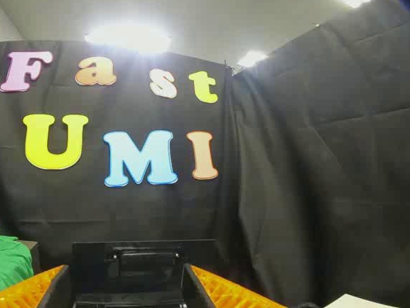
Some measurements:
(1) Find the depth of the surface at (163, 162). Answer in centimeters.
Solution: The camera is 117.4 centimeters from the surface at (163, 162).
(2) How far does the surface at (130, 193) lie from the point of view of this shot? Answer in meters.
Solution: 1.052 meters.
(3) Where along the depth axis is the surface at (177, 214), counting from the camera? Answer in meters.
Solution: The camera is 1.150 meters from the surface at (177, 214).
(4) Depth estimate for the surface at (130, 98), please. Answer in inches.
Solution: 47.7 inches.
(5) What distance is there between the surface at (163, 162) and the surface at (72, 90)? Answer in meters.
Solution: I get 0.678 meters.
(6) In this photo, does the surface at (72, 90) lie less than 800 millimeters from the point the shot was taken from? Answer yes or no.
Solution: No.
